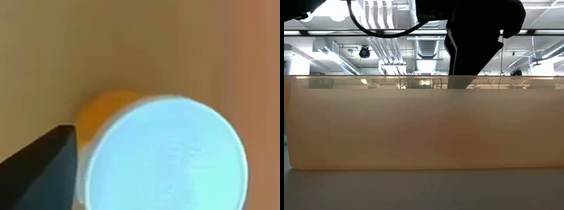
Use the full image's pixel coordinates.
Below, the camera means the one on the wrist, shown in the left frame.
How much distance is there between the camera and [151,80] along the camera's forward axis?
7.33 inches

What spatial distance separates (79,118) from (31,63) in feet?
0.092

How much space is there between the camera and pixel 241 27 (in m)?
0.193

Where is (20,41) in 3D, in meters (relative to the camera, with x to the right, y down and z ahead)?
(-0.045, -0.024, 0.172)

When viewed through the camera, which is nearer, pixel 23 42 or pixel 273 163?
pixel 23 42

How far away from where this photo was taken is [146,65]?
18.5 cm

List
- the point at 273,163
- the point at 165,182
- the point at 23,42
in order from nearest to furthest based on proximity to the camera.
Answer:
1. the point at 165,182
2. the point at 23,42
3. the point at 273,163

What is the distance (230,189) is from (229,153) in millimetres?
10

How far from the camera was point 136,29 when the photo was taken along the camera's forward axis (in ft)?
0.597

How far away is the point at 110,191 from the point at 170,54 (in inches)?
3.24

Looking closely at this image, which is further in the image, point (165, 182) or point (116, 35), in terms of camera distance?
point (116, 35)

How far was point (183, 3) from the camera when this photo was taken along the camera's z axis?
0.185 meters

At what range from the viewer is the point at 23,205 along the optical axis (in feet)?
0.238

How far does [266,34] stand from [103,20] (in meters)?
0.072

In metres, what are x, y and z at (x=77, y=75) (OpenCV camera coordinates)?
(-0.024, -0.012, 0.179)

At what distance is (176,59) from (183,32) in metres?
0.011

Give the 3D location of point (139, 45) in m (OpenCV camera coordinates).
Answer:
(0.000, -0.024, 0.183)

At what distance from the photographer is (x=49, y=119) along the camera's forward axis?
0.178 metres

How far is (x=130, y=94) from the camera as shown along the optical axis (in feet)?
0.599

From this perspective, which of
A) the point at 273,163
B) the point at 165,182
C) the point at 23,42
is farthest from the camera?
the point at 273,163

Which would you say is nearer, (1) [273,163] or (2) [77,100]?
(2) [77,100]

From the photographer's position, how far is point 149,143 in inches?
4.74
